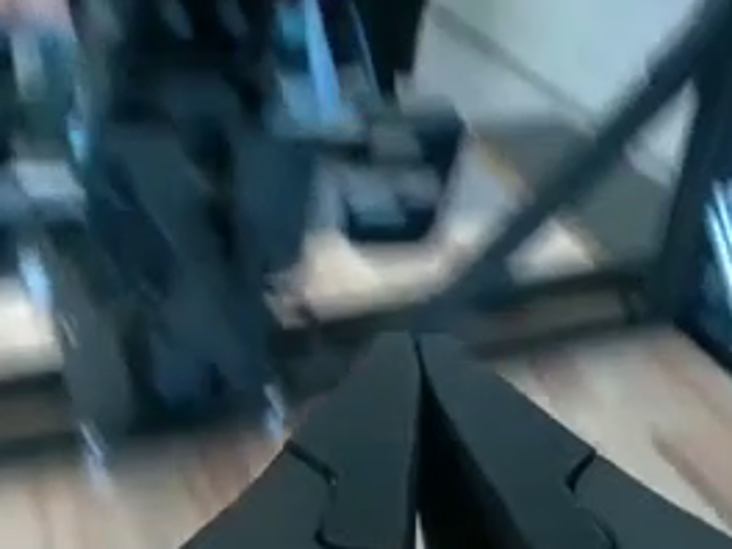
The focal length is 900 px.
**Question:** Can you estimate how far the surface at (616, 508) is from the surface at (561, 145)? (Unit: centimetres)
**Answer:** Close to 313.2 cm.

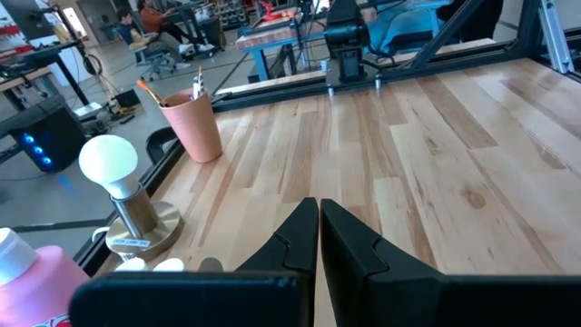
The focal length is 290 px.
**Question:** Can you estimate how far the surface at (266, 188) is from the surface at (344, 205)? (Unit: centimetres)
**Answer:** Close to 12.7 cm.

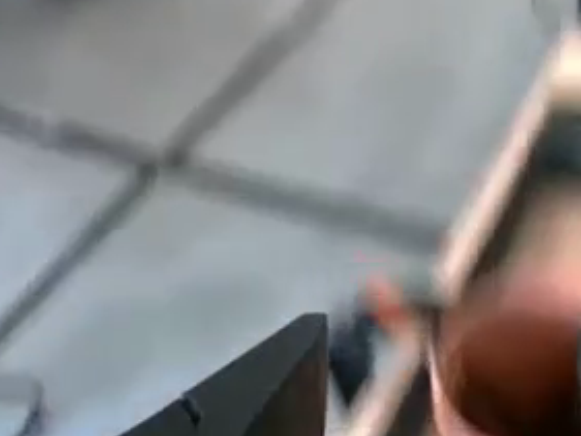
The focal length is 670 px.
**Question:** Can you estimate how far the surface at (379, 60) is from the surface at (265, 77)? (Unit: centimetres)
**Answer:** Close to 36.9 cm.

